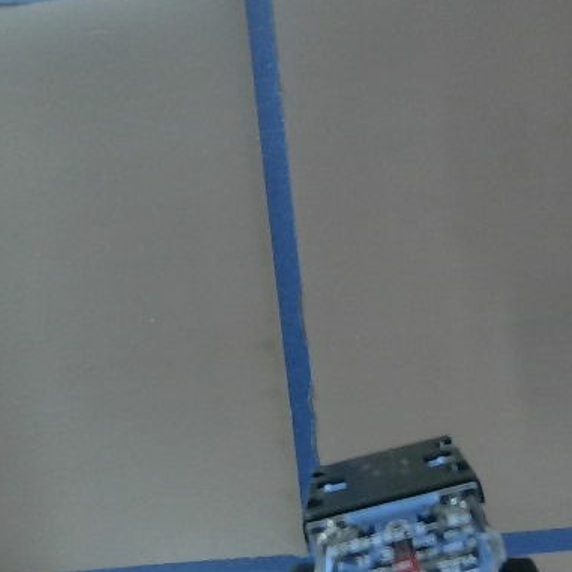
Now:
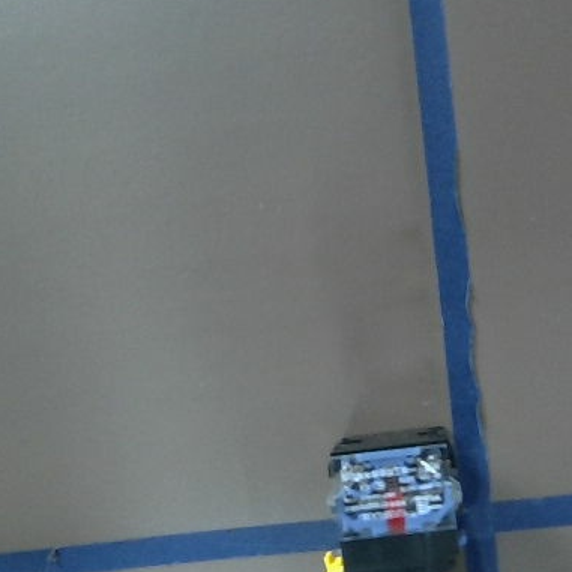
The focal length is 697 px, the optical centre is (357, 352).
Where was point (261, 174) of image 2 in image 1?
[152, 298]
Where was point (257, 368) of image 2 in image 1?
[150, 445]
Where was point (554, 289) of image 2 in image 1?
[375, 390]
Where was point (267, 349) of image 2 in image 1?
[158, 430]
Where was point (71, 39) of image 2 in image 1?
[2, 189]
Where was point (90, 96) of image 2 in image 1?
[18, 234]
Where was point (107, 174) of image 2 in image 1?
[32, 294]
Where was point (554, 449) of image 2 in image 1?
hidden
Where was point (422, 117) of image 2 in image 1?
[274, 259]
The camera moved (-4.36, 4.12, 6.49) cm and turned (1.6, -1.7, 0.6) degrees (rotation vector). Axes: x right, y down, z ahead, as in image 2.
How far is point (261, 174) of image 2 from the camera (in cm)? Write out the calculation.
Match in image 1: (152, 298)
Lens distortion: small
Corrected for the turn = (152, 298) rotated by (-1.6, 1.7, -0.6) degrees = (174, 320)
Disparity in y = 320 - 174 = 146 px
Pixels from centre = 320 - 352 = -32 px
Depth = (focal length · move down - pixels from centre · move ahead) / disparity = (697 · 4.12 - (-32) · 6.49) / 146 = (2871.64 - (-207.68)) / 146 = 3079.32 / 146 = 21.1 cm
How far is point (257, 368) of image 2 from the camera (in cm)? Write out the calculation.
Match in image 1: (150, 445)
Lens distortion: small
Corrected for the turn = (150, 445) rotated by (-1.6, 1.7, -0.6) degrees = (173, 466)
Disparity in y = 466 - 368 = 98 px
Pixels from centre = 466 - 352 = 114 px
Depth = (focal length · move down - pixels from centre · move ahead) / disparity = (697 · 4.12 - 114 · 6.49) / 98 = (2871.64 - 739.86) / 98 = 2131.78 / 98 = 21.8 cm
